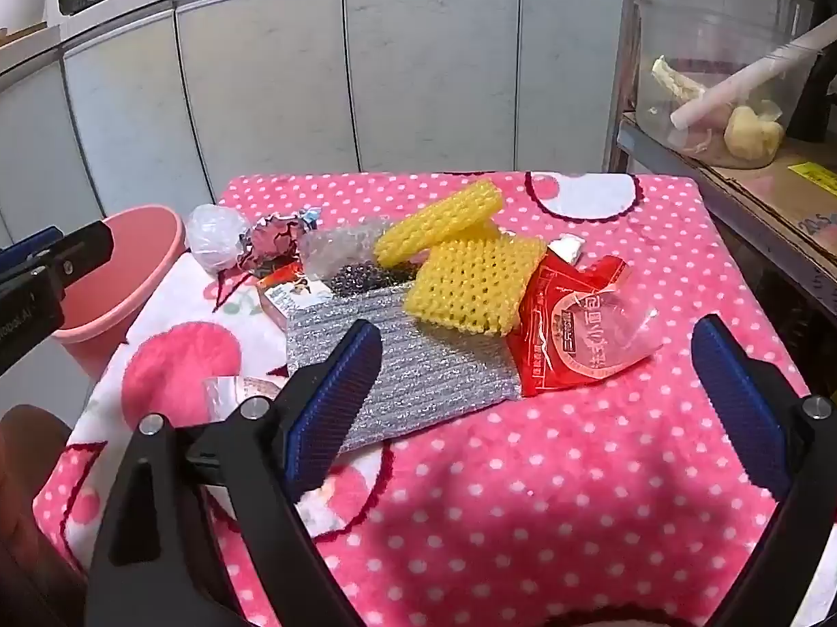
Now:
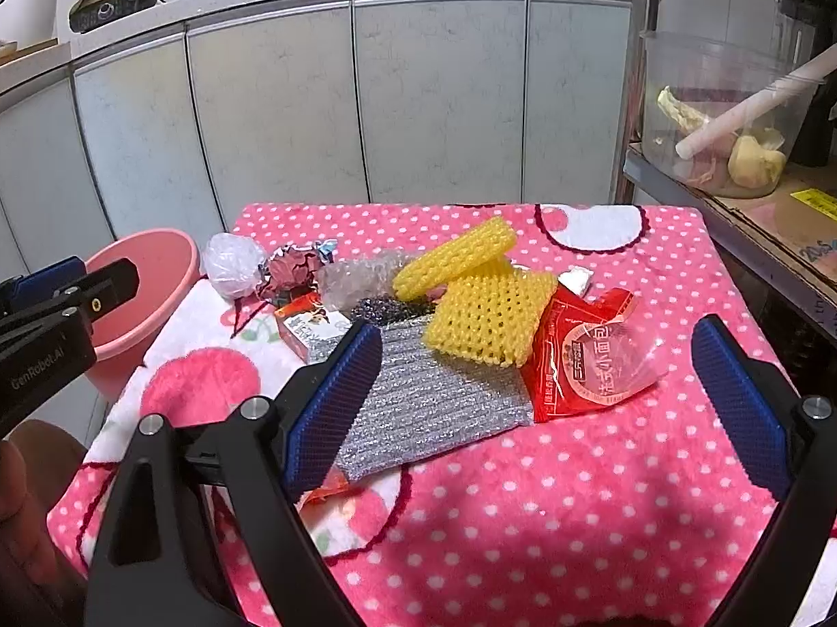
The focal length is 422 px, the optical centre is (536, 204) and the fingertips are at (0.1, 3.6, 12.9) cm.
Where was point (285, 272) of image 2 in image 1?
[267, 242]
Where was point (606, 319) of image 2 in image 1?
[598, 288]
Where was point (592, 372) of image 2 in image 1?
[583, 344]
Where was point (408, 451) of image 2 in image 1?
[389, 426]
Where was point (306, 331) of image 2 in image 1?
[287, 301]
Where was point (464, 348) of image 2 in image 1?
[446, 315]
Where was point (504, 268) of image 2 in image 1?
[491, 233]
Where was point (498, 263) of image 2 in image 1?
[484, 228]
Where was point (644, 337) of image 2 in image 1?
[637, 308]
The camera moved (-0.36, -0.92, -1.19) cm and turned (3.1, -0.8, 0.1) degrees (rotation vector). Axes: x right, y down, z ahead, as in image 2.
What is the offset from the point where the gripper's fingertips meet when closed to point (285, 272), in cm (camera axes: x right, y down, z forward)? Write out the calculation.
Same point in image 1: (267, 242)
Lens distortion: too large to triangulate
Estimated depth ≈ 28.1 cm
Right of the camera ≈ -19.4 cm
Down from the camera ≈ 5.3 cm
Offset = (right, down, depth) - fingertips = (-19.4, 5.3, 28.1) - (0.1, 3.6, 12.9) = (-19.5, 1.7, 15.2) cm
Is that point where the fingertips would close? no
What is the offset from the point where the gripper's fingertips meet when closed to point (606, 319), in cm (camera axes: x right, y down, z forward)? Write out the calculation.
Same point in image 1: (598, 288)
Lens distortion: small
Corrected for the turn = (598, 288) rotated by (-3.1, 0.8, -0.1) degrees = (605, 312)
Parallax in y = 312 - 319 = -7 px, too small to triangulate
Estimated depth ≈ 28.5 cm
Right of the camera ≈ 5.0 cm
Down from the camera ≈ 8.1 cm
Offset = (right, down, depth) - fingertips = (5.0, 8.1, 28.5) - (0.1, 3.6, 12.9) = (4.9, 4.5, 15.6) cm
Is that point where the fingertips would close? no
